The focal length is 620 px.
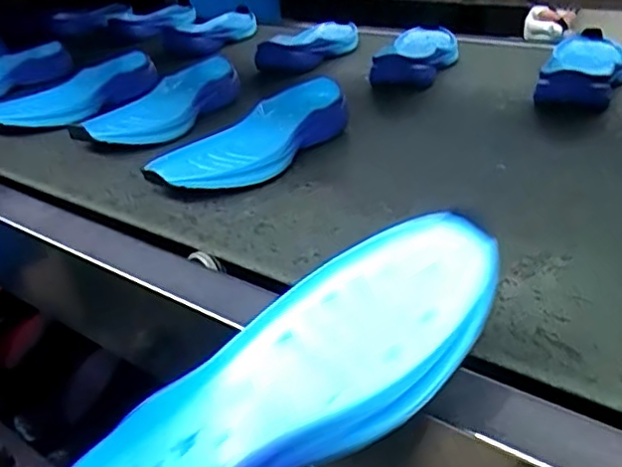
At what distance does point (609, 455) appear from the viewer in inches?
11.25

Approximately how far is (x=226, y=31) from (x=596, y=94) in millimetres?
678

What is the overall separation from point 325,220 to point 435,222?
8.54 inches

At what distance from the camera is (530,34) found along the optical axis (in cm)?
122.5

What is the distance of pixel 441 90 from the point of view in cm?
83.0

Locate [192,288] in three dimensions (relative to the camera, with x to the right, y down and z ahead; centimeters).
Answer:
(-8.0, 3.7, 42.2)

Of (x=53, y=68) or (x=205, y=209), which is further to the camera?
(x=53, y=68)

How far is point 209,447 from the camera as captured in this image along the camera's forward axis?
0.292 m

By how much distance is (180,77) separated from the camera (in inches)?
32.08

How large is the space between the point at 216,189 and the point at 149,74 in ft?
1.385

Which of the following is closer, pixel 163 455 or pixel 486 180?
pixel 163 455

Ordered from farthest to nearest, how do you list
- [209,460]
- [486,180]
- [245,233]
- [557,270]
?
[486,180], [245,233], [557,270], [209,460]

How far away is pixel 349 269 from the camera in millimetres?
337

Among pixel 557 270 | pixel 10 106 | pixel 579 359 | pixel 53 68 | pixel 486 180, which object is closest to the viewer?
pixel 579 359

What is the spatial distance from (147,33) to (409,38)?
1.737 feet

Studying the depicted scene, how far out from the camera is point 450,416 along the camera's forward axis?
1.016 ft

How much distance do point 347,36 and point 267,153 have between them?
0.552 metres

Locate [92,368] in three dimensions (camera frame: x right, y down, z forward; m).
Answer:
(-0.361, 0.223, 1.031)

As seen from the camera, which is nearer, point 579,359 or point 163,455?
point 163,455

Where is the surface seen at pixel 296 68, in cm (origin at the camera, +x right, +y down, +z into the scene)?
(-2.2, -24.8, 93.6)

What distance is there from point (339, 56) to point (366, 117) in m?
0.319

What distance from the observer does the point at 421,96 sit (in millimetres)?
810

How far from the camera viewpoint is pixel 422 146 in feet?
2.148
